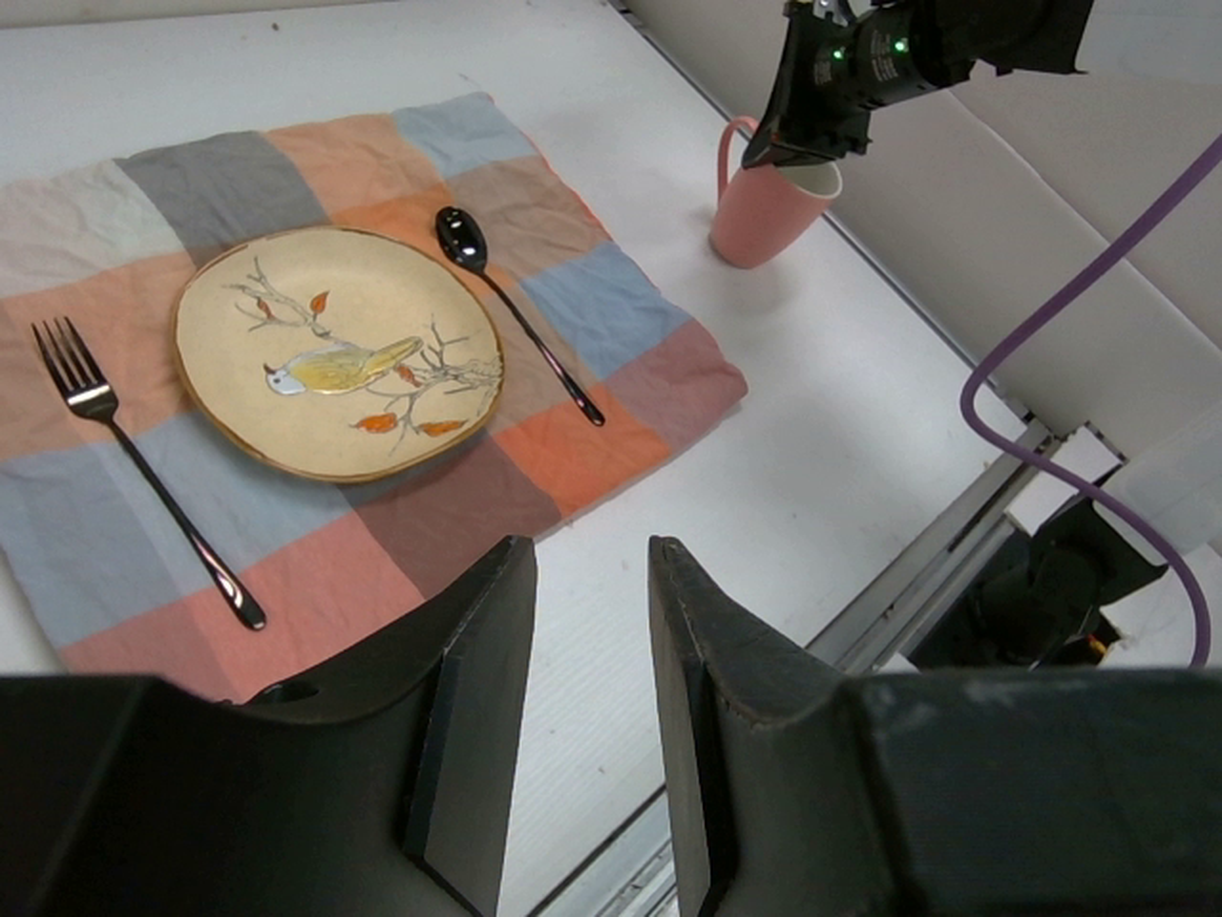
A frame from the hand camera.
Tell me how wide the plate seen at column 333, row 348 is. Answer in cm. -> That'd be about 19.2 cm.
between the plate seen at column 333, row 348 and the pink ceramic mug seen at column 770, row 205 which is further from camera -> The pink ceramic mug, by depth.
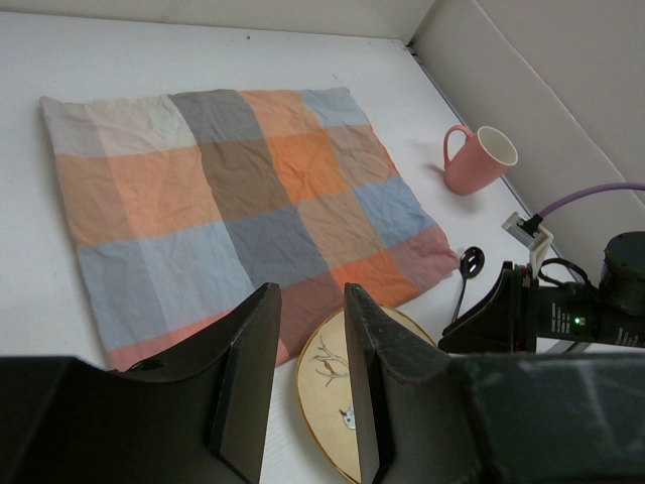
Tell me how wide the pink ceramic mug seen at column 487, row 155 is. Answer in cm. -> That'd be about 11.7 cm.
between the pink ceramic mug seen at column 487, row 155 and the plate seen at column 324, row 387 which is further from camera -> The pink ceramic mug, by depth.
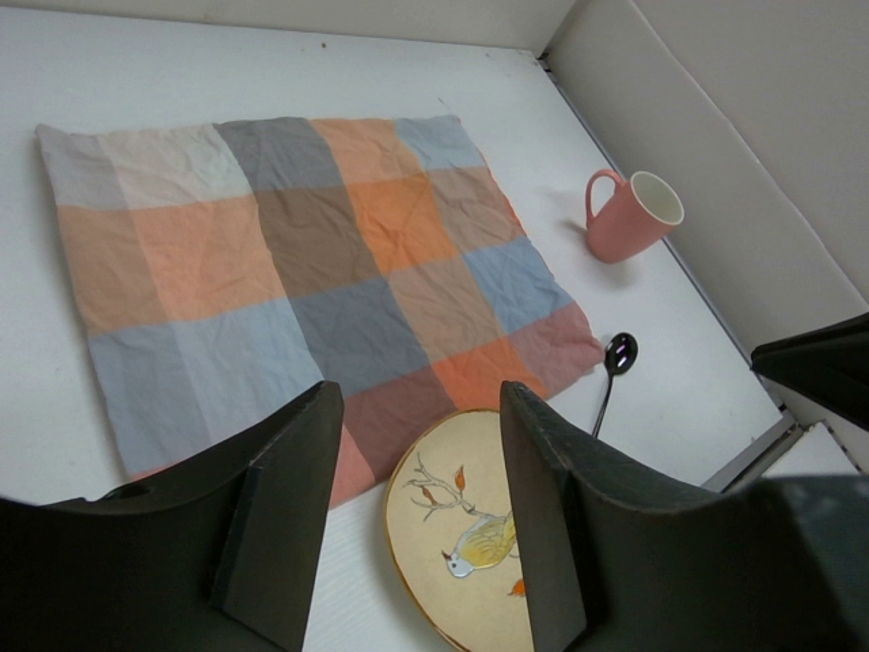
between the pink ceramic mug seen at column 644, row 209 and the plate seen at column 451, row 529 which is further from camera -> The pink ceramic mug, by depth.
